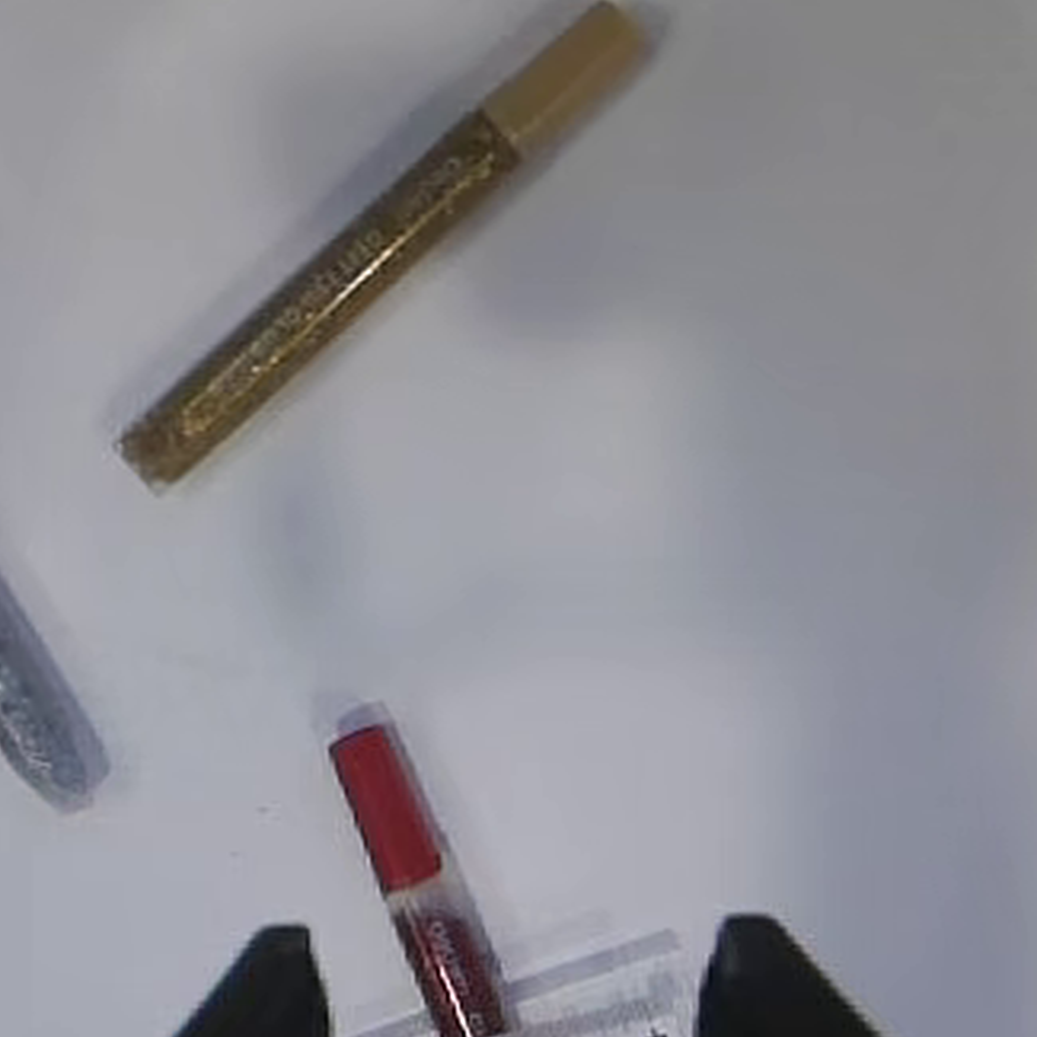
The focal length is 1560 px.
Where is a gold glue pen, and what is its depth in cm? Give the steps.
Position in the image: (598, 46)
Edges: (134, 468), (631, 19)
Apparent size = √((631 - 134)² + (468 - 19)²) = 670 px
Actual size ≈ 13.1 cm
Distance from the camera = focal length · actual size / apparent size = 1560 · 13.1 / 670 = 30.5 cm
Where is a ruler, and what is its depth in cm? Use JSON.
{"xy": [607, 1019], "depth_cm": 31.6}
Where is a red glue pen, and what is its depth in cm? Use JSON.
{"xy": [429, 904], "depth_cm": 32.1}
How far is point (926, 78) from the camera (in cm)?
31.1
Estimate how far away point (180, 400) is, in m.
0.31
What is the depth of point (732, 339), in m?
0.32
